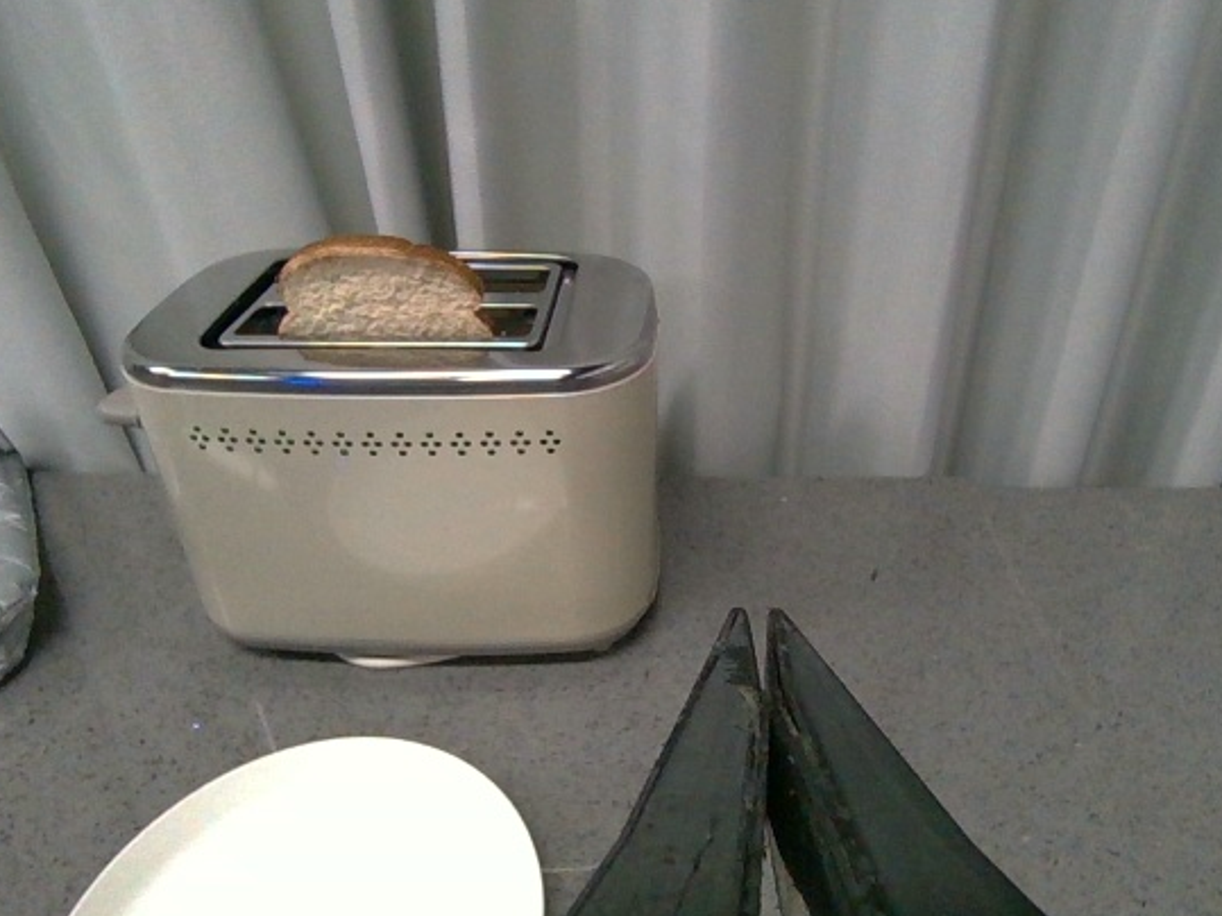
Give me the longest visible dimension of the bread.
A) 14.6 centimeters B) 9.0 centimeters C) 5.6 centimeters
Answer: B)
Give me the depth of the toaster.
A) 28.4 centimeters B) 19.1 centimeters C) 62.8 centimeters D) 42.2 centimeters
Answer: D)
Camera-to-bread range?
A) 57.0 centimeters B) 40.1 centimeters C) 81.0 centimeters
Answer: B)
